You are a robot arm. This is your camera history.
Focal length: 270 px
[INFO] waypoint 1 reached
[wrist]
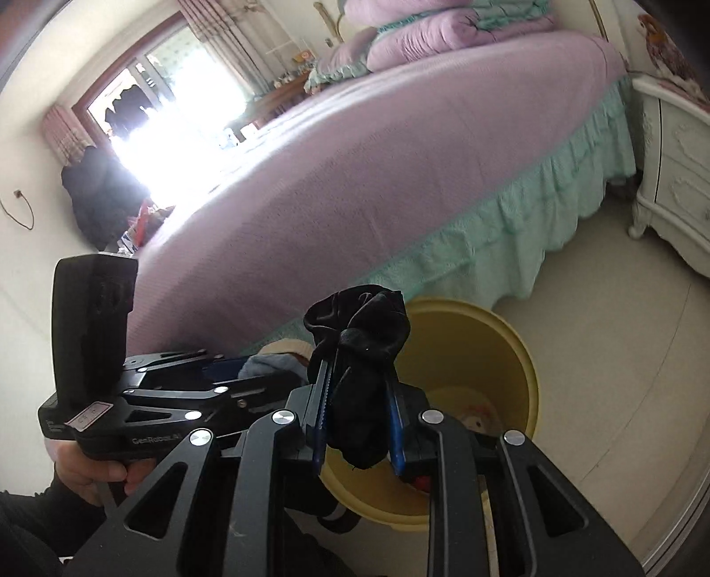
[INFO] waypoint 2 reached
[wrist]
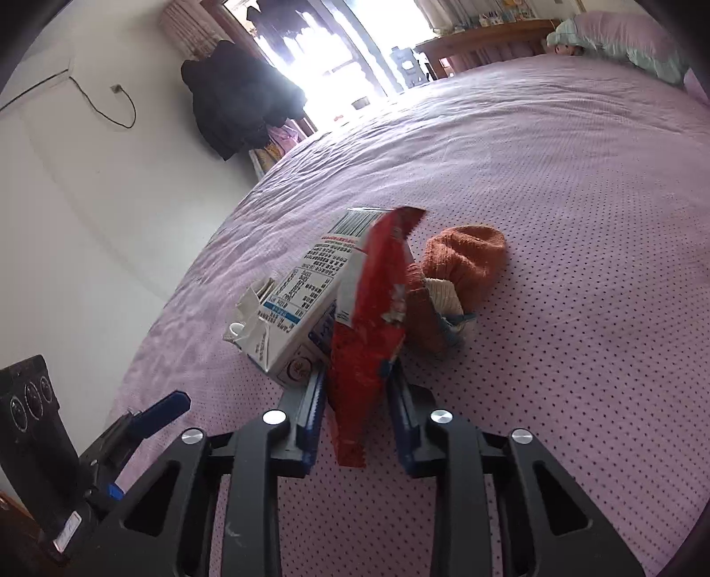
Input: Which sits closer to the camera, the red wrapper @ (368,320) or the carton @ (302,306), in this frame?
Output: red wrapper
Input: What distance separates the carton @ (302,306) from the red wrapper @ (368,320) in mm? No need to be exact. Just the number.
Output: 41
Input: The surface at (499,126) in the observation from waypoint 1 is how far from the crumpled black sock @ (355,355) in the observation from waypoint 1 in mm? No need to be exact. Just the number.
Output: 339
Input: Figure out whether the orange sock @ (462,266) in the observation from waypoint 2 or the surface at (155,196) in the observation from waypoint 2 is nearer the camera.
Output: orange sock @ (462,266) in the observation from waypoint 2
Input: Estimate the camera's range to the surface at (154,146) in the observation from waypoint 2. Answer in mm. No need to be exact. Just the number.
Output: 1178
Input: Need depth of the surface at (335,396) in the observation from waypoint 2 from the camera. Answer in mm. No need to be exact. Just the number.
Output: 105
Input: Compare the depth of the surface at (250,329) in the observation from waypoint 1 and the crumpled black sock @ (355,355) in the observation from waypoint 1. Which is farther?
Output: surface at (250,329) in the observation from waypoint 1
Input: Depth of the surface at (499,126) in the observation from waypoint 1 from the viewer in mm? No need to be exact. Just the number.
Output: 260
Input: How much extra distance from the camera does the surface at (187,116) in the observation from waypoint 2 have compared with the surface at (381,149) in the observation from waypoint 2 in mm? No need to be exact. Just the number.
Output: 980
